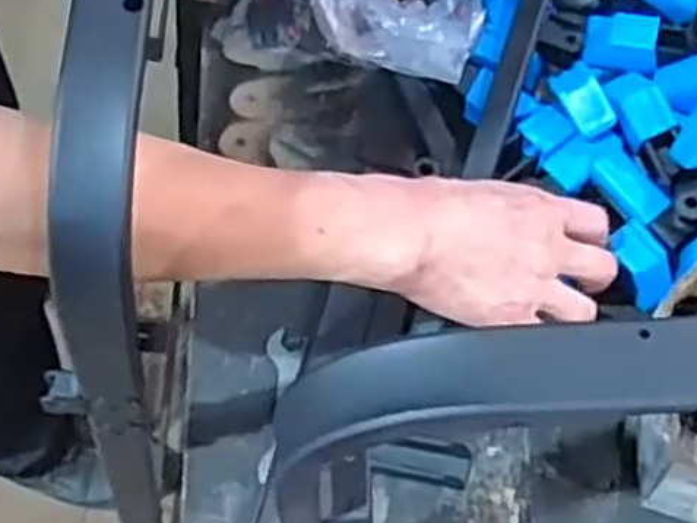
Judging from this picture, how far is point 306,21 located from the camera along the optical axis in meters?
0.723

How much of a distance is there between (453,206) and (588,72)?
0.641ft

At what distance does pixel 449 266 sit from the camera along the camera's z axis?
55.2cm

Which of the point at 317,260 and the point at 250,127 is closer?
the point at 317,260

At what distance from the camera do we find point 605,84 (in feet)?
2.285

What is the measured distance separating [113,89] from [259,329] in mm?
311

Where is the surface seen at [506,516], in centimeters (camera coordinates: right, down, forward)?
(9.4, 15.1, 61.3)

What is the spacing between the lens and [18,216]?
1.333ft

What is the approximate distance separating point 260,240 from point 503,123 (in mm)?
262

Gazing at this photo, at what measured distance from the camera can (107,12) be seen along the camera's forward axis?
0.395m

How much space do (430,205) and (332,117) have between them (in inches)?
7.95

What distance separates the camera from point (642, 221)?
66.1 centimetres

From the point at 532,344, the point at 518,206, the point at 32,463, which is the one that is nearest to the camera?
the point at 532,344

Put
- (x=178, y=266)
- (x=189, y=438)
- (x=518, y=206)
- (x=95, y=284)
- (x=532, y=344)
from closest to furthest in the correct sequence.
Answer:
(x=532, y=344) < (x=95, y=284) < (x=178, y=266) < (x=518, y=206) < (x=189, y=438)

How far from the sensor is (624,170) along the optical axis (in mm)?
673

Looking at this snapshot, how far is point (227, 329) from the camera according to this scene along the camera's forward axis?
673 mm

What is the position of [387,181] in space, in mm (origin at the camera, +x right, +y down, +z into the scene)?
(22, -44, 548)

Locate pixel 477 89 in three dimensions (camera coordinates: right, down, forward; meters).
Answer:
(0.091, -0.122, 0.704)

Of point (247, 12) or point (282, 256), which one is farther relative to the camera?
point (247, 12)

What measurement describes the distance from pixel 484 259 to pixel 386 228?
63mm

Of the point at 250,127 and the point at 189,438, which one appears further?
the point at 250,127

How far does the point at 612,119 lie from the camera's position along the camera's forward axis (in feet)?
2.198

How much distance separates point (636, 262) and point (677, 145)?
8.1cm
